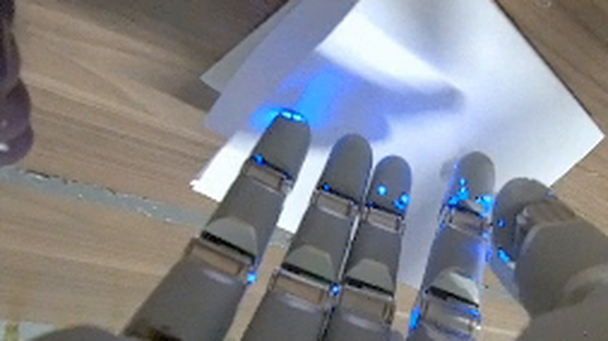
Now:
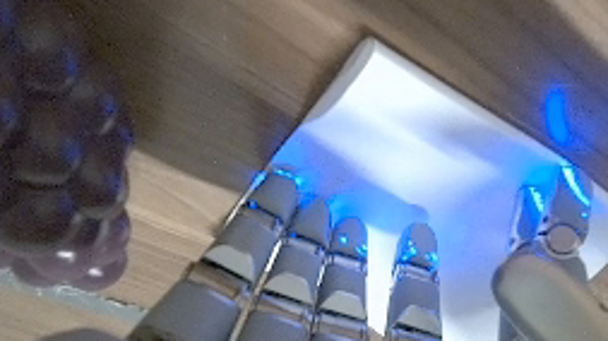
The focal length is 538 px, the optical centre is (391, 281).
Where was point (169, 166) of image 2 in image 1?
[65, 32]
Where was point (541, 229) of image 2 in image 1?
moved
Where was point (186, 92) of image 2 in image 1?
out of view
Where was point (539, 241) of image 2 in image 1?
moved
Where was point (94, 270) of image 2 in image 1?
out of view
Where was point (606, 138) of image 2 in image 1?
out of view
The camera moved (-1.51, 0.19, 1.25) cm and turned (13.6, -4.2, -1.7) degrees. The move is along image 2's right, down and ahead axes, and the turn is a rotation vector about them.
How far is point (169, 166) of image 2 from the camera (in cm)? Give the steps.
In image 1: (65, 32)
Lens distortion: small, but non-square pixels can throw off triangulation
Depth ≈ 17.7 cm
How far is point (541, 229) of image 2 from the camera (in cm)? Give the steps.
In image 1: it moved, so can't triangulate
Depth ≈ 16.1 cm
